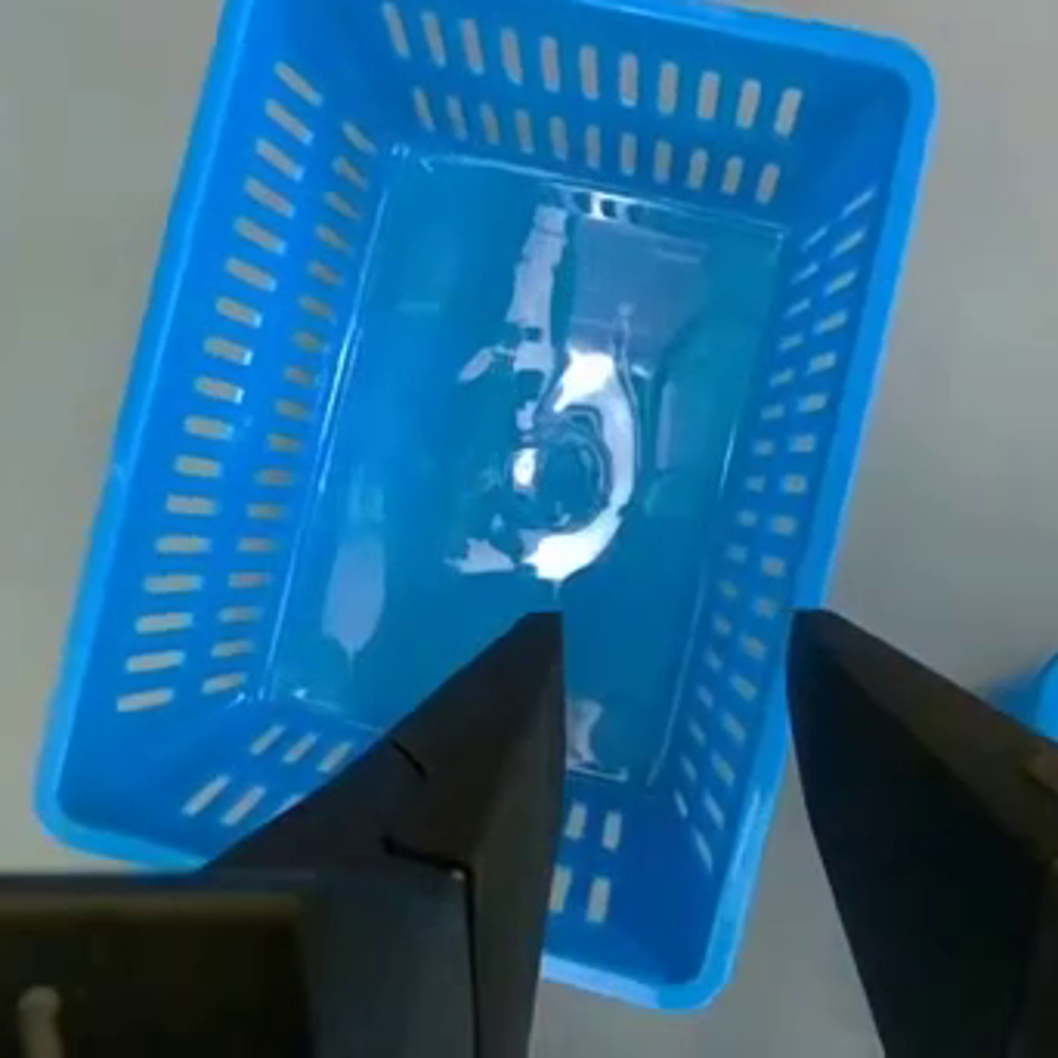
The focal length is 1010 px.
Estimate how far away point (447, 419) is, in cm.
21.1
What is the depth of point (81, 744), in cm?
15.8
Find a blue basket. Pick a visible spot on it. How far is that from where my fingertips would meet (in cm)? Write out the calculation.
Where the fingertips would meet: pixel (705, 666), depth: about 10.9 cm
Blue basket: pixel (539, 224), depth: about 21.0 cm
Ahead = object depth - fingertip depth = 21.0 - 10.9 = 10.1 cm
Right of the fingertips: about -2.5 cm
Down from the fingertips: about -7.5 cm
Straight-line distance = sqrt(ahead^2 + right^2 + down^2) = sqrt(10.1^2 + (-2.5)^2 + (-7.5)^2) = 12.8 cm
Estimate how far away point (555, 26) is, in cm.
16.2
